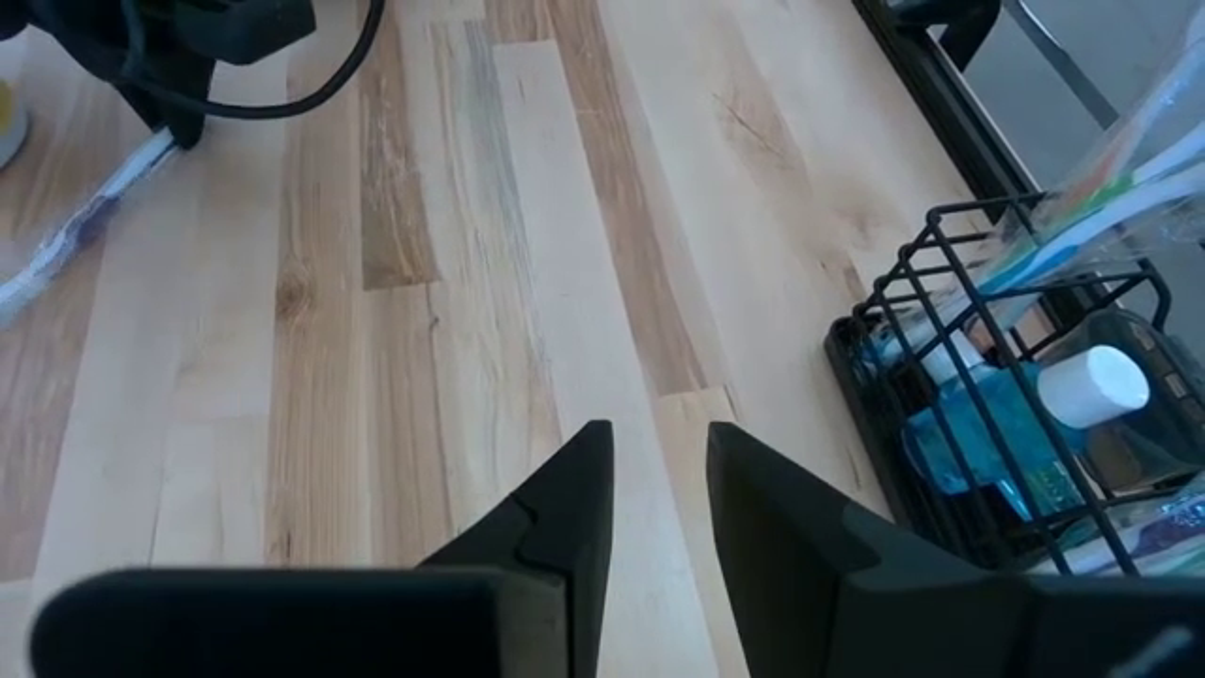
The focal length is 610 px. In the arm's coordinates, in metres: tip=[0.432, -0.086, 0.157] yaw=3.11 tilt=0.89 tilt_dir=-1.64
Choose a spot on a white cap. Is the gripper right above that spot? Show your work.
White cap: pixel (1094, 387)
Spot straight below the gripper: (609, 588)
Gap right in the image ≈ 0.152 m
Gap up in the image ≈ 0.047 m
Image right, in the arm's axes = (cos(yaw), sin(yaw)) = (cos(3.11), sin(3.11)) = (-1.000, 0.032)
Image up, in the arm's axes = (-sin(yaw), cos(yaw)) = (-0.032, -1.000)
Move = gap right · image right + gap up · image up = 0.152 · (-1.000, 0.032) + 0.047 · (-0.032, -1.000) = (-0.154, -0.042) m
Goal = tip + move = (0.432, -0.086) + (-0.154, -0.042) = (0.278, -0.128) m
Distance to move = √((-0.154)² + (-0.042)²) = 0.160 m
Lined up (within 0.02 m)? 0.160 ≥ 0.02, so no
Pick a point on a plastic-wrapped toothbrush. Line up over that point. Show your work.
Plastic-wrapped toothbrush: pixel (85, 225)
Spot straight below the gripper: (609, 588)
Gap right in the image ≈ -0.282 m
Gap up in the image ≈ 0.176 m
Image right, in the arm's axes = (cos(yaw), sin(yaw)) = (cos(3.11), sin(3.11)) = (-1.000, 0.032)
Image up, in the arm's axes = (-sin(yaw), cos(yaw)) = (-0.032, -1.000)
Move = gap right · image right + gap up · image up = -0.282 · (-1.000, 0.032) + 0.176 · (-0.032, -1.000) = (0.276, -0.185) m
Goal = tip + move = (0.432, -0.086) + (0.276, -0.185) = (0.708, -0.271) m
Distance to move = √(0.276² + (-0.185)²) = 0.332 m
Already lined up (within 0.02 m)? 0.332 ≥ 0.02, so no
